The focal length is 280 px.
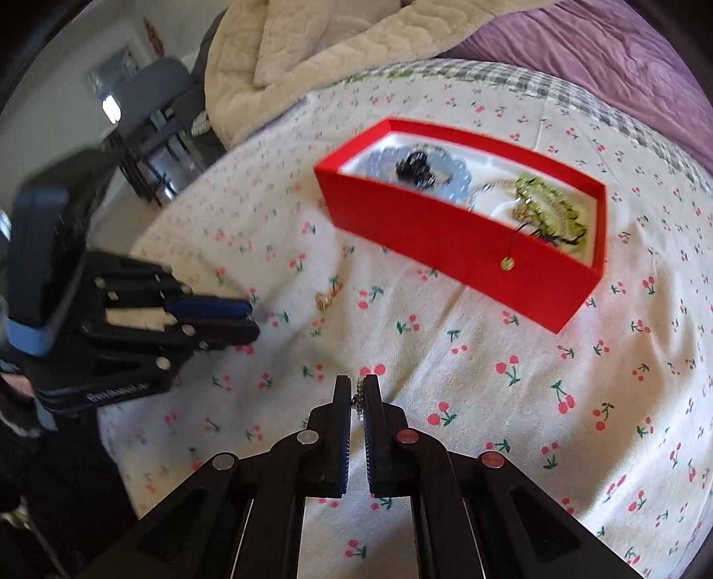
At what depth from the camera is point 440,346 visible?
14.2 centimetres

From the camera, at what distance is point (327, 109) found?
0.363 m

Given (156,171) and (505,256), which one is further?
(156,171)

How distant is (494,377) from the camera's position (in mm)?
126

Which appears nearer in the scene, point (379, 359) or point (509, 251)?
point (509, 251)

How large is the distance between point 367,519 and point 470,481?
0.072 metres

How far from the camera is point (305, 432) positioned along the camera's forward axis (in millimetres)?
82

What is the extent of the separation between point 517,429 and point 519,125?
0.315 metres

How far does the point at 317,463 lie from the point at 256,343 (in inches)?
4.52

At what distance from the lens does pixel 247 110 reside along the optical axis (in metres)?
0.462

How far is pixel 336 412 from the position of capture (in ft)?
0.319

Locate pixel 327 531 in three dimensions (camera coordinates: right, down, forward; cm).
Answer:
(-1.5, 10.8, 10.4)

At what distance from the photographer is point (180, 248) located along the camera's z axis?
10.57 inches

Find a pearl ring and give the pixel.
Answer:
(358, 399)

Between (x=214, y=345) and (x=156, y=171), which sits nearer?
(x=214, y=345)

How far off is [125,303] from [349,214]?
6.42 inches

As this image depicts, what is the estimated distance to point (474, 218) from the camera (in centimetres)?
11.4

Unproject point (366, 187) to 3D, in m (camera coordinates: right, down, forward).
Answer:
(0.005, -0.072, 0.145)

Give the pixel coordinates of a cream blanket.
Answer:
[311, 49]
